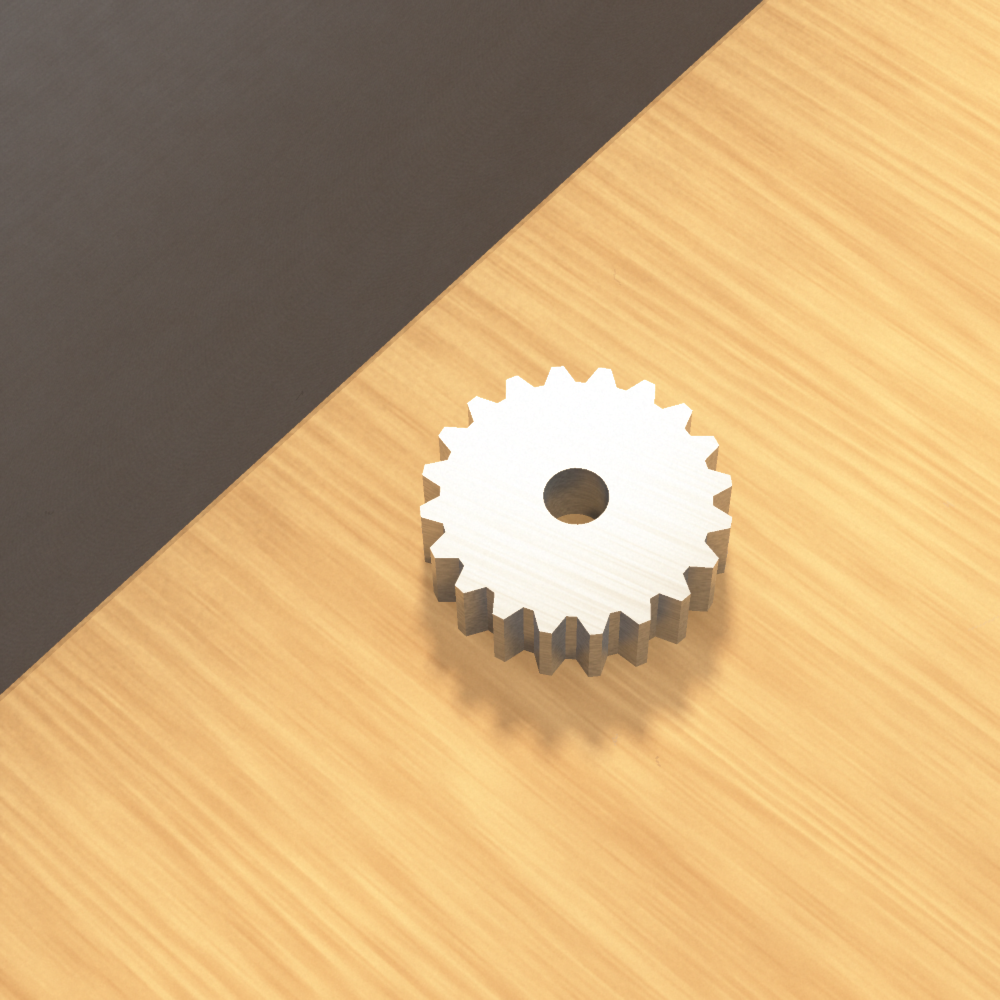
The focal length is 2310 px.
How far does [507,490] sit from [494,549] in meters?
0.01

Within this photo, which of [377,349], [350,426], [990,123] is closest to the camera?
[350,426]

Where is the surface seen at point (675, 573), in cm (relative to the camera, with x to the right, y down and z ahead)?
(3.0, 1.3, 39.7)

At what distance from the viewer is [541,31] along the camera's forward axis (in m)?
0.76

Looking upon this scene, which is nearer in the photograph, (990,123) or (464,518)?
(464,518)

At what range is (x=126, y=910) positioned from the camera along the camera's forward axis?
38.4 cm

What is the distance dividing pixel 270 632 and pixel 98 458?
304mm

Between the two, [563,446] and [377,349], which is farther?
[377,349]

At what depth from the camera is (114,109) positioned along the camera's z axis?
603 millimetres

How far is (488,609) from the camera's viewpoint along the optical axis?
403mm

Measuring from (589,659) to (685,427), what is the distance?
4.6 cm

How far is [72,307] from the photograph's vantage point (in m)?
0.64

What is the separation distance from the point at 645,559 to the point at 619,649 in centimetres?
1.8

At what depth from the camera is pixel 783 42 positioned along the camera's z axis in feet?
1.57

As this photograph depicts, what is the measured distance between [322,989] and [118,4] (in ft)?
0.97

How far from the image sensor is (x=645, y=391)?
41.6 cm

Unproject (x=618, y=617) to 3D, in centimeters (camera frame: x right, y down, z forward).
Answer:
(2.0, 2.0, 39.5)

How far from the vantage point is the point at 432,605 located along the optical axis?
41.2 centimetres

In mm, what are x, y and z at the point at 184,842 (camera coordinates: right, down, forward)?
(-53, 58, 390)

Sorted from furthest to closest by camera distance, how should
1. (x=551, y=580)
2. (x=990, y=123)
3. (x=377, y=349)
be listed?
1. (x=377, y=349)
2. (x=990, y=123)
3. (x=551, y=580)

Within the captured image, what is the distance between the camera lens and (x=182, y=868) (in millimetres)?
387

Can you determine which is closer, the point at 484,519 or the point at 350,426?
the point at 484,519
